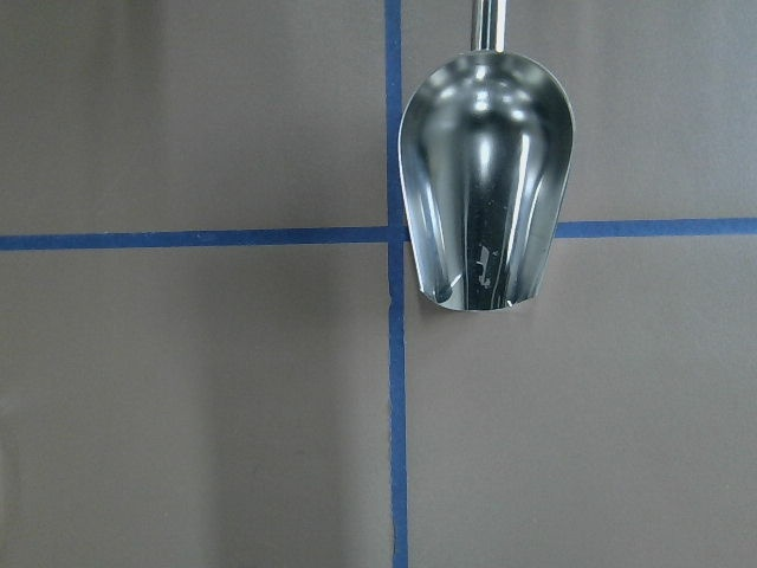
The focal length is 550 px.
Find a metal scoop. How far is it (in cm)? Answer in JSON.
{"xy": [485, 178], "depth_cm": 31.0}
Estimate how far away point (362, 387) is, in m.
0.349
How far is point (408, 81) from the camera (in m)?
0.347
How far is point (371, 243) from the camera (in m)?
0.349
